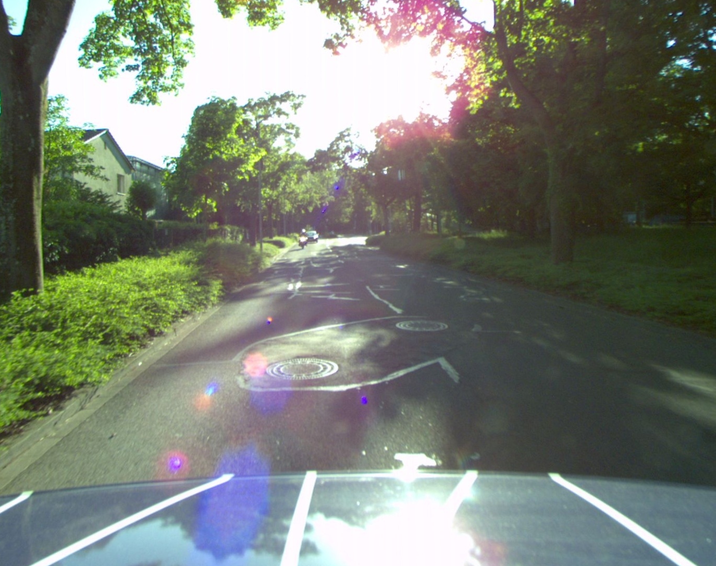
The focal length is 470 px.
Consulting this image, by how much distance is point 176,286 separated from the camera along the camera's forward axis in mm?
8708

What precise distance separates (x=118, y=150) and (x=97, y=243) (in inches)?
732

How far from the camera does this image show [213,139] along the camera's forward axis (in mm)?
16570

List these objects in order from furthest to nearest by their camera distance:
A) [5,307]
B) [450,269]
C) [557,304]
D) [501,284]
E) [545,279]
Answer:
[450,269], [501,284], [545,279], [557,304], [5,307]

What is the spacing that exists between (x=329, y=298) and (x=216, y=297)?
3.62 metres

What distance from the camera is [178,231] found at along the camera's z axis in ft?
86.6

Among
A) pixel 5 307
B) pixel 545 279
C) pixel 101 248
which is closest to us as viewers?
pixel 5 307

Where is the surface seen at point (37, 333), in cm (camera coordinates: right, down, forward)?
(-356, 56, 499)

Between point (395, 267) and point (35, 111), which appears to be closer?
point (35, 111)

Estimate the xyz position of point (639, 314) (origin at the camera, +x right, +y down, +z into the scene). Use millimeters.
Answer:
(4566, 463, 8410)

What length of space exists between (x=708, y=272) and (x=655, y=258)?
2528 mm

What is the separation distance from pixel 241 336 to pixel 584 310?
255 inches

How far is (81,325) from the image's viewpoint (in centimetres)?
538

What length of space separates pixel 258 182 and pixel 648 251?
2026 centimetres

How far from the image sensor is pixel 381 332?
8.50 meters

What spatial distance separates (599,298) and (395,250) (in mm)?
20318

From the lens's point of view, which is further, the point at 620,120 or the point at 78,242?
the point at 78,242

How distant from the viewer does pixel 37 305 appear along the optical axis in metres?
5.56

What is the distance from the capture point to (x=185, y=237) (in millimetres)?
27587

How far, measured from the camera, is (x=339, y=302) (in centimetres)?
1194

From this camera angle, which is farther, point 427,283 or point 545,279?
point 427,283

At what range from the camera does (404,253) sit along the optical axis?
26.6 metres

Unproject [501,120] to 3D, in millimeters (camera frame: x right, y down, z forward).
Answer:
(8318, -9674, 28110)
